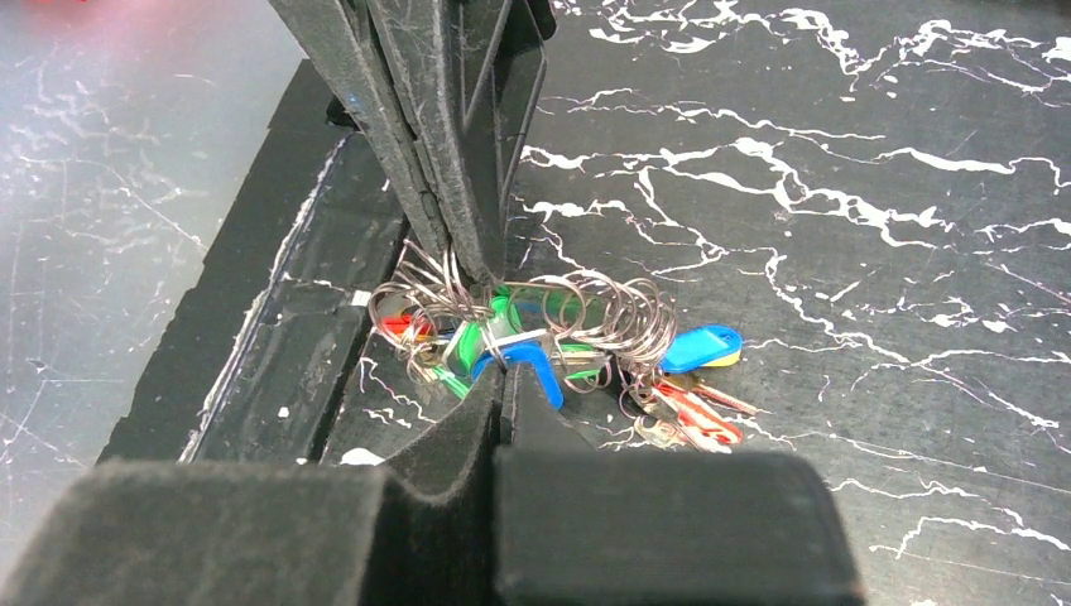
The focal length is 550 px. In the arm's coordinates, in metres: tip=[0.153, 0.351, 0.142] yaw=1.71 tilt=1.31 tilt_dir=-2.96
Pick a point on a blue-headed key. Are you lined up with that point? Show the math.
Blue-headed key: pixel (711, 341)
Where the gripper would land if lowered vertically: (555, 455)
Error right in the image: about 0.076 m
Error up in the image: about 0.047 m
Image right, in the arm's axes = (cos(yaw), sin(yaw)) = (cos(1.71), sin(1.71)) = (-0.139, 0.990)
Image up, in the arm's axes = (-sin(yaw), cos(yaw)) = (-0.990, -0.139)
Move = error right * image right + error up * image up = 0.076 * (-0.139, 0.990) + 0.047 * (-0.990, -0.139) = (-0.057, 0.069) m
Target = tip + move = (0.153, 0.351) + (-0.057, 0.069) = (0.096, 0.420) m
Length of the move = sqrt((-0.057)^2 + 0.069^2) = 0.089 m
Lined up (within 0.02 m)? 0.089 >= 0.02, so no
